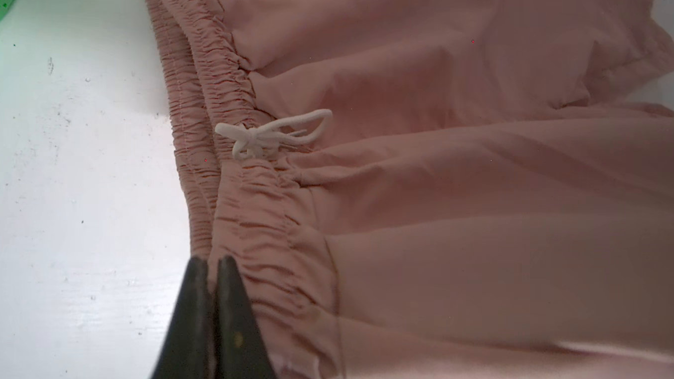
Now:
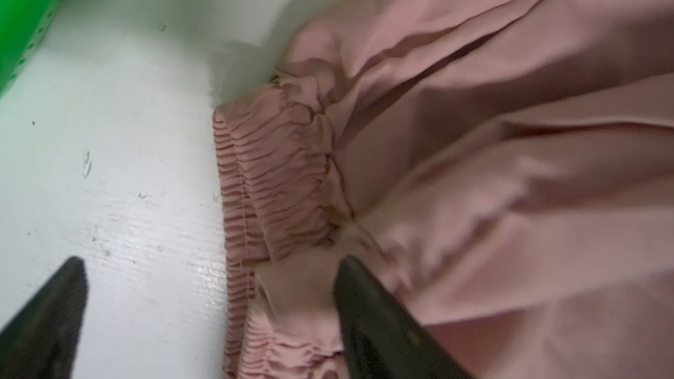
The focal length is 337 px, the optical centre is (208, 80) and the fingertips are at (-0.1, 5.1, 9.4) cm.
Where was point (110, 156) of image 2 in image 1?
[65, 59]
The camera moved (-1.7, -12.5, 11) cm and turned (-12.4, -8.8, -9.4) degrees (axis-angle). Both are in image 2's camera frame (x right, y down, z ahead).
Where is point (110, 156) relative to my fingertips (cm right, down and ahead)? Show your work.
In image 1: (65, 59)
Lens distortion: small
Corrected for the turn = (65, 59) rotated by (12.4, 8.8, 9.4) degrees = (129, -32)
Disparity in y = -32 - 156 = -188 px
Pixels from centre = -32 - 80 = -112 px
Depth = (focal length * move down - pixels from centre * move ahead) / disparity = (337 * (-12.5) - (-112) * 11) / (-188) = (-4212.5 - (-1232)) / (-188) = -2980.5 / (-188) = 15.9 cm
Right of the camera: about -4.6 cm
Down from the camera: about 3.4 cm
Offset = (right, down, depth) - fingertips = (-4.6, 3.4, 15.9) - (-0.1, 5.1, 9.4) = (-4.5, -1.7, 6.5) cm
Between the fingers? no
